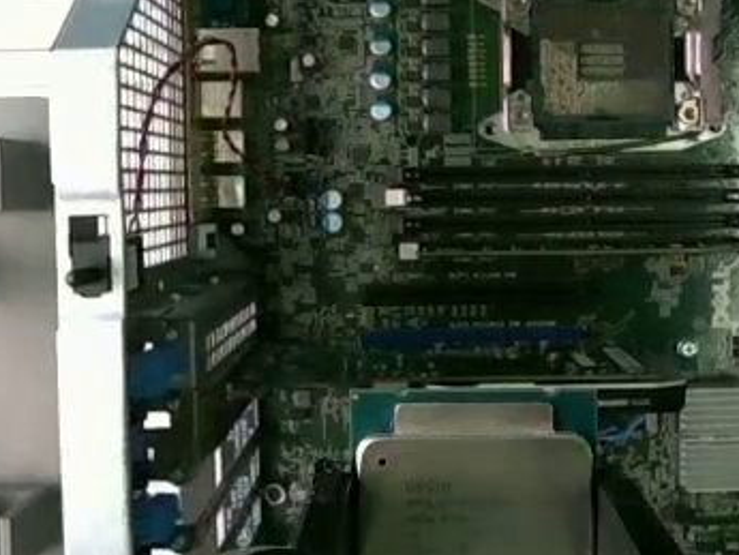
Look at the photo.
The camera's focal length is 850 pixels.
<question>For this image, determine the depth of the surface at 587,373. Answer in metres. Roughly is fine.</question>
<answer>roughly 0.29 m</answer>
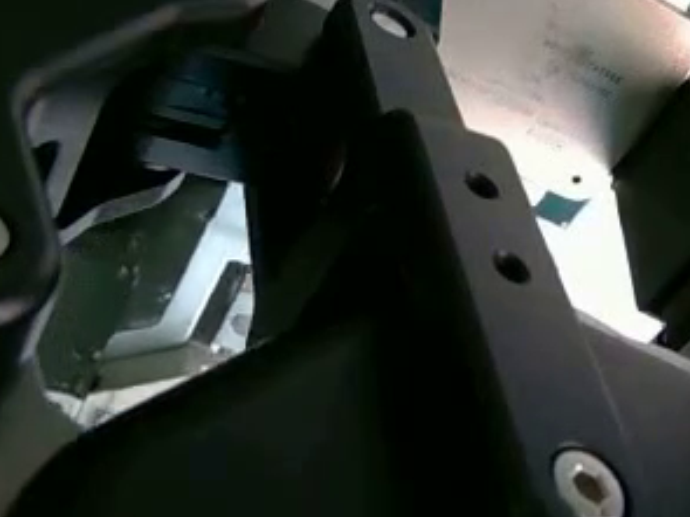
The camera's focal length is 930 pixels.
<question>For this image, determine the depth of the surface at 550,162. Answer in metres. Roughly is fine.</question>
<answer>roughly 0.16 m</answer>
